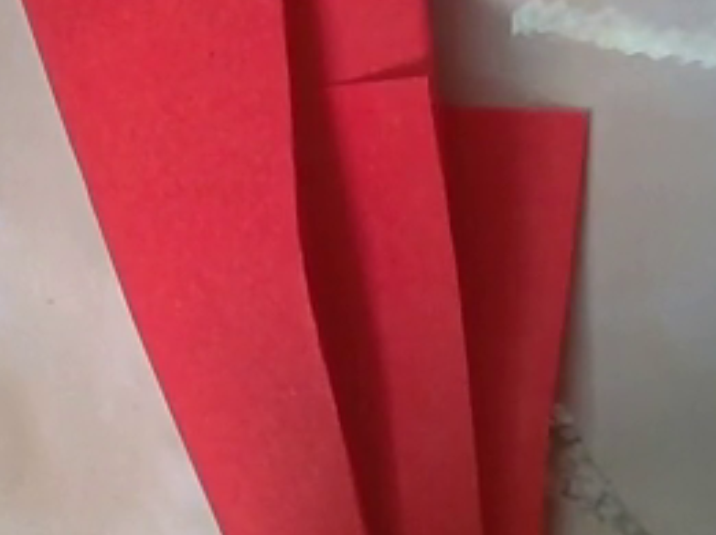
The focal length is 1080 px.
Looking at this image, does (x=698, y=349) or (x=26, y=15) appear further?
(x=26, y=15)

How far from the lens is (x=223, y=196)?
0.09 metres

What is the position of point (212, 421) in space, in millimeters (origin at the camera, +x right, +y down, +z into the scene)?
(-13, 14, 94)

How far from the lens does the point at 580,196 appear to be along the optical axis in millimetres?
73

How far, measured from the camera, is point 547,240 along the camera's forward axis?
0.07 m

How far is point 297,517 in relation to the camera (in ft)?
0.29

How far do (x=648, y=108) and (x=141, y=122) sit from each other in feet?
0.15

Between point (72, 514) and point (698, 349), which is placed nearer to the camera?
point (698, 349)

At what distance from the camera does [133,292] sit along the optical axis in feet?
0.33

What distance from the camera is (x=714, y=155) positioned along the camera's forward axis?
2.63 inches

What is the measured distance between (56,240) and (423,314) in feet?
0.17

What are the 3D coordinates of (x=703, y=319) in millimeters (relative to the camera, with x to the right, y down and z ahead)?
(21, 3, 68)

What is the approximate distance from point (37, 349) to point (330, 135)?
0.172 ft

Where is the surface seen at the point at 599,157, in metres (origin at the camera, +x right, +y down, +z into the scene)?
(0.016, -0.007, 0.072)

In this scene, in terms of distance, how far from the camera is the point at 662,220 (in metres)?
0.07

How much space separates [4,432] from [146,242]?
4.1cm

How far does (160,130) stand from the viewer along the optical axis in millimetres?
93

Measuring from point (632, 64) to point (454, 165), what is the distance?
0.01m

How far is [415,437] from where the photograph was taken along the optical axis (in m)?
0.08

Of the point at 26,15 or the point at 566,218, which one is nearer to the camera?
the point at 566,218
